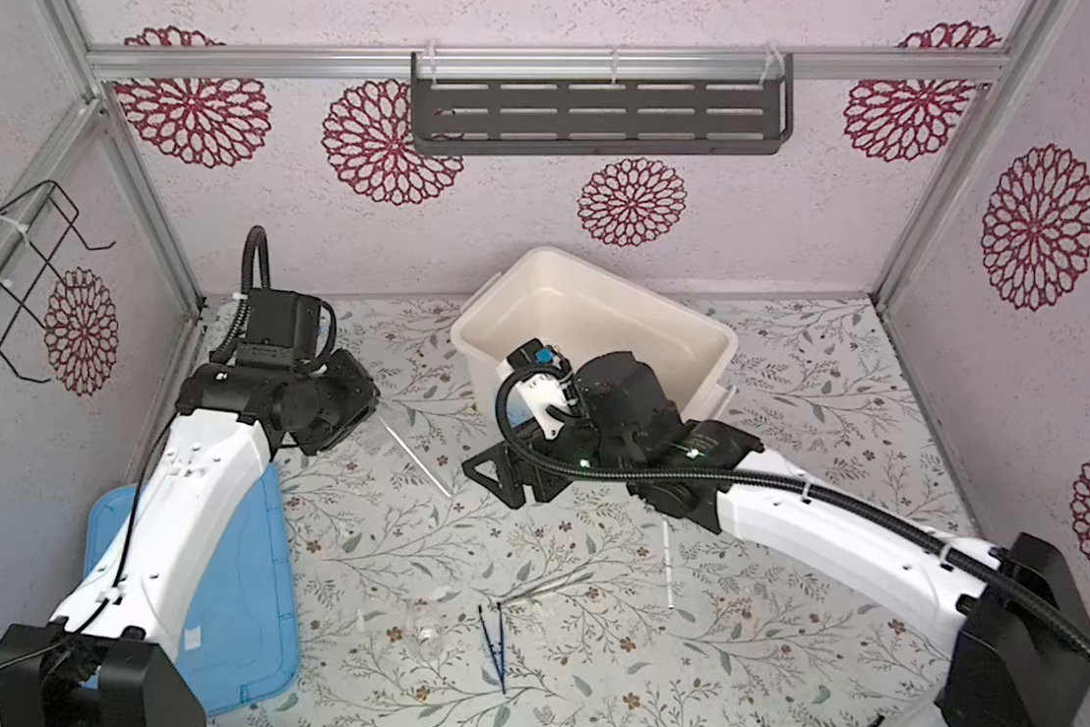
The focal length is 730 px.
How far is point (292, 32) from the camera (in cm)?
93.0
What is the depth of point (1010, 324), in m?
0.991
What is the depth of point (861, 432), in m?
1.072
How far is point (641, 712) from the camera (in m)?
0.826
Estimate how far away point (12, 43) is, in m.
0.837
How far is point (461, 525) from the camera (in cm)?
97.6
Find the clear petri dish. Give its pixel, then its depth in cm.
(427, 636), 87.8 cm
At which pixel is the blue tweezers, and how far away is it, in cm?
(497, 646), 86.7 cm
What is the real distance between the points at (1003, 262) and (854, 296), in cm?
27.0
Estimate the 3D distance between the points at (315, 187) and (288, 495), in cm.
46.1
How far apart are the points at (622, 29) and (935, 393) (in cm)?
75.1
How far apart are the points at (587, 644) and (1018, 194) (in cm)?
81.7
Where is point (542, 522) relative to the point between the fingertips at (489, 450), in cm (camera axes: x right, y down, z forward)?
6.6, 11.8, 18.8
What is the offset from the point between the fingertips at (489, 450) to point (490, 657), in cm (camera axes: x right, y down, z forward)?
-0.1, 25.2, 7.3
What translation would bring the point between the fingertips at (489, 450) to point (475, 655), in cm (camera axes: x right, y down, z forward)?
-1.8, 25.0, 7.5
